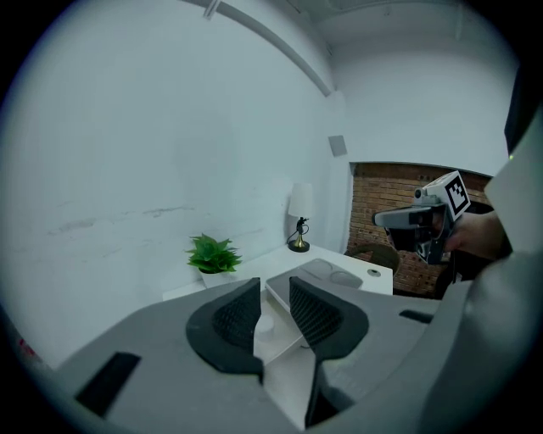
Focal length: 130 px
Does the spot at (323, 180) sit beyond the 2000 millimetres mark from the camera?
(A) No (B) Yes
(A) No
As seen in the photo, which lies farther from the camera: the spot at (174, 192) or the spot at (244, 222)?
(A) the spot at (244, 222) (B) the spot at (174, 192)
(A) the spot at (244, 222)
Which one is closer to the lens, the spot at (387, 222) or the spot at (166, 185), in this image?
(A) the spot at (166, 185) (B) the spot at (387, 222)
(B) the spot at (387, 222)
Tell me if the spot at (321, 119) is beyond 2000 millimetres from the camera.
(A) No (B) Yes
(A) No
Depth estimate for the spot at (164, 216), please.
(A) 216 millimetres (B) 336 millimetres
(B) 336 millimetres
